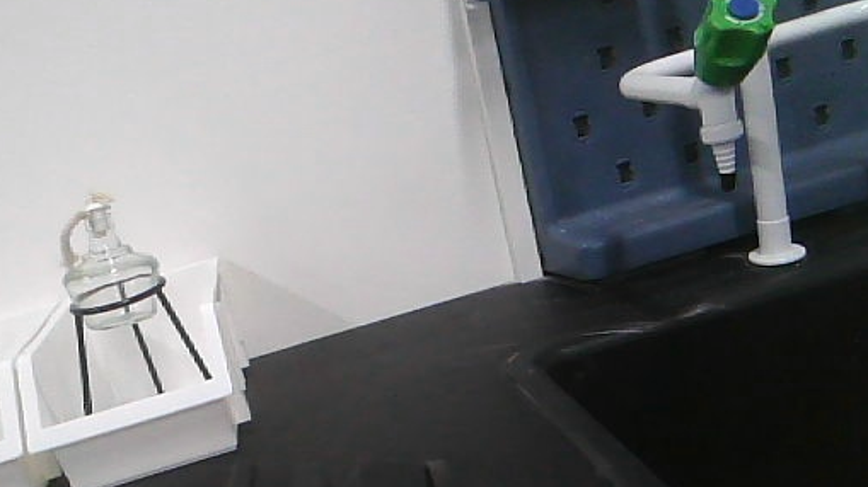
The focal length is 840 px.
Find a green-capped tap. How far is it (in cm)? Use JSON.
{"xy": [735, 29], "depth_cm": 48.3}
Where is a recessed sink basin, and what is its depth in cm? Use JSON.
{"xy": [749, 406], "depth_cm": 70.0}
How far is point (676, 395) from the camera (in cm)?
68.8
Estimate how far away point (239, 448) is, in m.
0.658
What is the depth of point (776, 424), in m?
0.707
